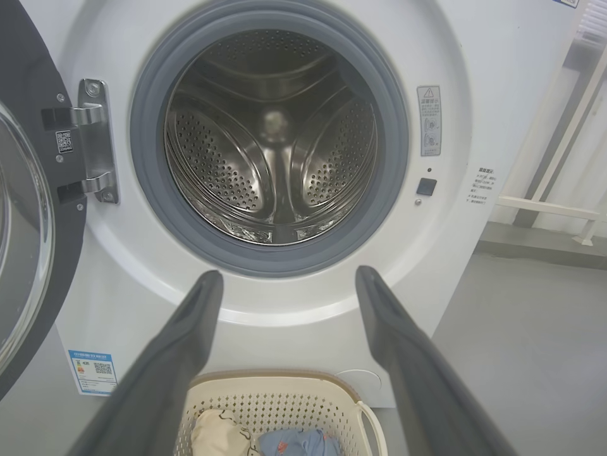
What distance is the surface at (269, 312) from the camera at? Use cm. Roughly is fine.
48
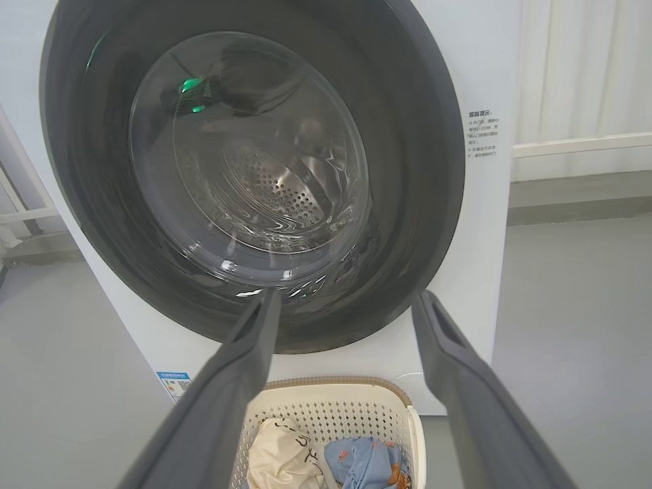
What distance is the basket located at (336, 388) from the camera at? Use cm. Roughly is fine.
52
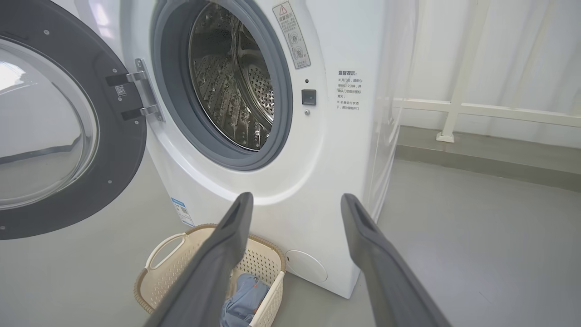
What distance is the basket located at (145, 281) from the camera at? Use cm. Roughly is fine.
47
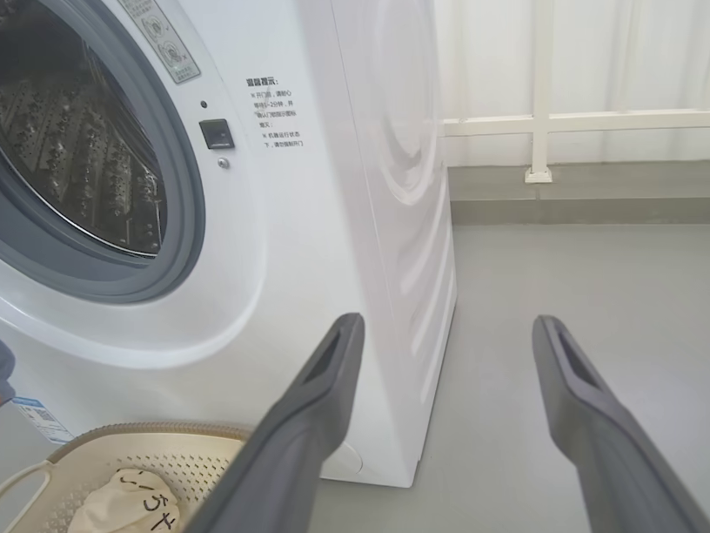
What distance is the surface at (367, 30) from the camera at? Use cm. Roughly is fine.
36
